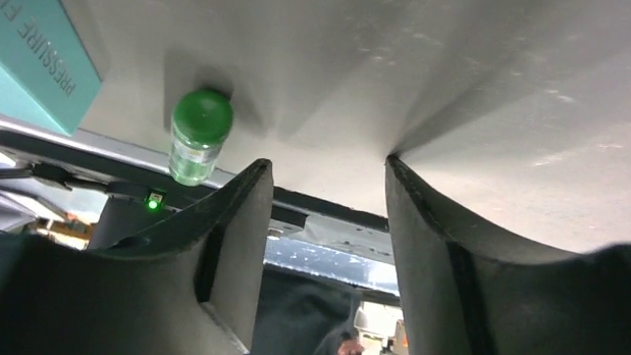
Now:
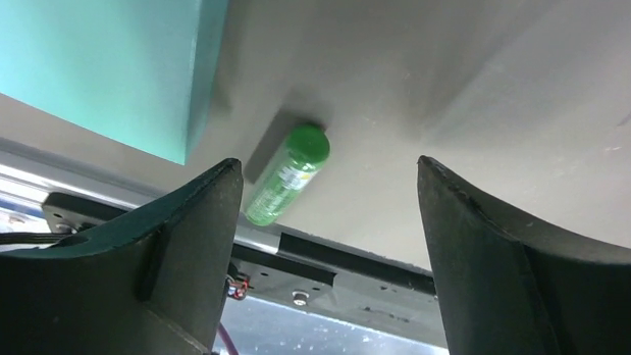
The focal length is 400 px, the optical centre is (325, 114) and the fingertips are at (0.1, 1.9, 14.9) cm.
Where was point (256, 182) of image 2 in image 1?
[169, 136]
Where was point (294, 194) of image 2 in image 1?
[202, 166]
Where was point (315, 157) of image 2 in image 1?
[212, 133]
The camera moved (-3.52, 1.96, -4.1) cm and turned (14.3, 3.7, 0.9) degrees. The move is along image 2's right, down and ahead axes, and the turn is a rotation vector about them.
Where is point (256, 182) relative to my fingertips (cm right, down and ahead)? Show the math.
In image 1: (169, 136)
Lens distortion: small
Corrected for the turn = (169, 136) rotated by (-14.3, -3.7, -0.9) degrees = (131, 245)
Parallax in x = 131 - 256 = -125 px
Pixels from centre = 131 - 325 = -194 px
Depth = (focal length · move right - pixels from centre · move ahead) / parallax = (400 · (-3.52) - (-194) · (-4.1)) / (-125) = (-1408 - 795.4) / (-125) = -2203.4 / (-125) = 17.6 cm
Right of the camera = (x - centre x) · depth / focal length = (256 - 325) · 17.6 / 400 = -3.0 cm
Down from the camera = (y - centre y) · depth / focal length = (182 - 114) · 17.6 / 400 = 3.0 cm
From the fingertips = (right, down, depth) - fingertips = (-3.0, 3.0, 17.6) - (0.1, 1.9, 14.9) = (-3.1, 1.1, 2.7) cm
Would closing now pinch that exact spot? no
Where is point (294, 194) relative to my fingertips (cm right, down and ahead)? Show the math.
In image 1: (202, 166)
Lens distortion: small
Corrected for the turn = (202, 166) rotated by (-14.3, -3.7, -0.9) degrees = (165, 278)
Parallax in x = 165 - 294 = -129 px
Pixels from centre = 165 - 325 = -160 px
Depth = (focal length · move right - pixels from centre · move ahead) / parallax = (400 · (-3.52) - (-160) · (-4.1)) / (-129) = (-1408 - 656) / (-129) = -2064 / (-129) = 16.0 cm
Right of the camera = (x - centre x) · depth / focal length = (294 - 325) · 16.0 / 400 = -1.2 cm
Down from the camera = (y - centre y) · depth / focal length = (194 - 114) · 16.0 / 400 = 3.2 cm
From the fingertips = (right, down, depth) - fingertips = (-1.2, 3.2, 16.0) - (0.1, 1.9, 14.9) = (-1.3, 1.3, 1.1) cm
Would closing now pinch that exact spot? maybe
